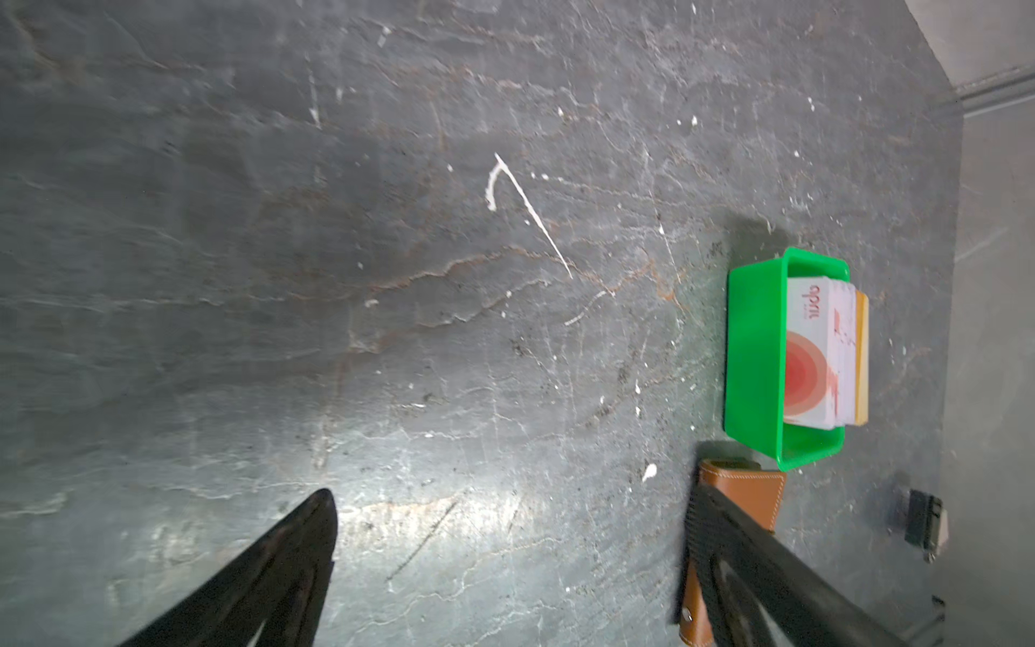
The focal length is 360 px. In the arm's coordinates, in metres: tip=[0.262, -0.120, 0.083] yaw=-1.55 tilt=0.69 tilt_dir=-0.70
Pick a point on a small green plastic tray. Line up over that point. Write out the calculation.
Small green plastic tray: pixel (756, 342)
Where the gripper would land: (432, 435)
Offset right in the picture ≈ 0.208 m
Offset up in the picture ≈ 0.033 m
Picture right, in the arm's axes = (cos(yaw), sin(yaw)) = (cos(-1.55), sin(-1.55)) = (0.021, -1.000)
Picture up, in the arm's axes = (-sin(yaw), cos(yaw)) = (1.000, 0.021)
Move = offset right × picture right + offset up × picture up = 0.208 × (0.021, -1.000) + 0.033 × (1.000, 0.021) = (0.037, -0.207) m
Goal = tip + move = (0.262, -0.120) + (0.037, -0.207) = (0.299, -0.327) m
Distance to move = √(0.037² + (-0.207)²) = 0.210 m
Lined up already (within 0.02 m)? 0.210 ≥ 0.02, so no
